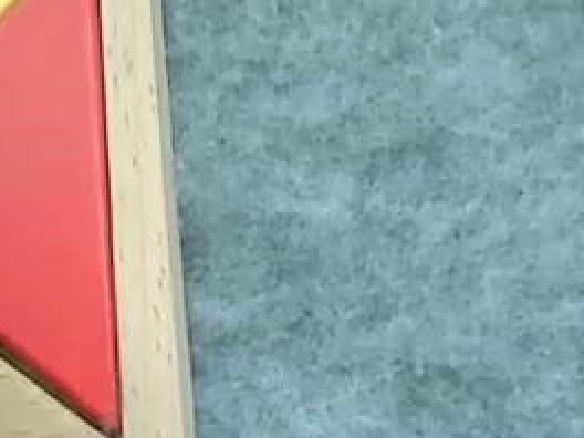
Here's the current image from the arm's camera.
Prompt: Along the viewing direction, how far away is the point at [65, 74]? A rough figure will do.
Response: 0.17 m.

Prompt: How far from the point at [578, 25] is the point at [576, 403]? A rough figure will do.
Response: 0.06 m.

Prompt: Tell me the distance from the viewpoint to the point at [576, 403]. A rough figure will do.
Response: 0.14 m.

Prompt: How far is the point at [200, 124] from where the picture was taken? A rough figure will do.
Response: 0.17 m.

